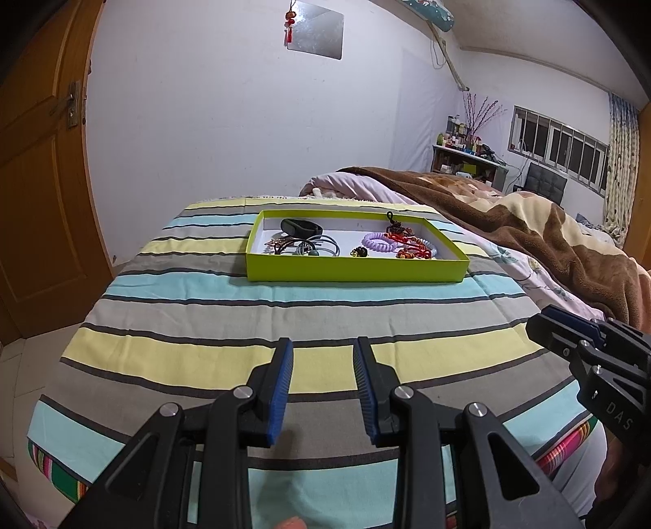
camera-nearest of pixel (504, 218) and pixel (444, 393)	pixel (444, 393)
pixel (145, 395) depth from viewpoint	14 centimeters
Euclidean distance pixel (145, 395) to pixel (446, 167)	269 centimeters
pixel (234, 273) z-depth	28 centimeters
